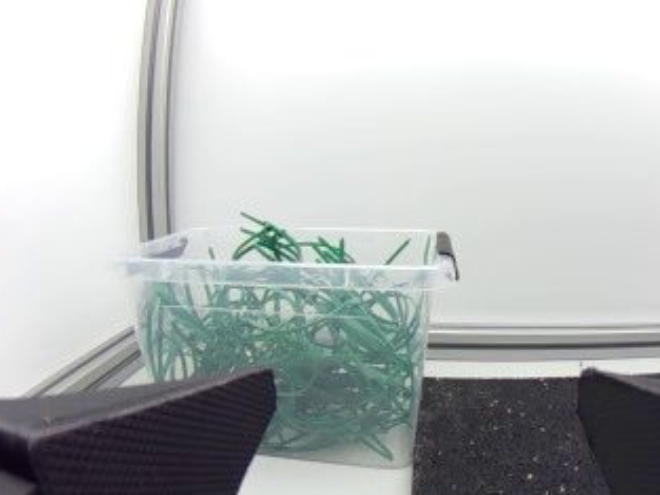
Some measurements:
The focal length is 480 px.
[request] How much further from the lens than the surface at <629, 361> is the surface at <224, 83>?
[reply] 11.6 centimetres farther.
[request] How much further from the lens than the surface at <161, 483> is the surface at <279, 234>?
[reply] 42.2 centimetres farther.
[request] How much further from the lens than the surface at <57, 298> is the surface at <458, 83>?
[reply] 9.7 centimetres farther.
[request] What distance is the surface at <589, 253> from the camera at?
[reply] It's about 57.2 centimetres away.
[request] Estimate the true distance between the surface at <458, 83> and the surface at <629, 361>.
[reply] Estimated: 43.2 centimetres.
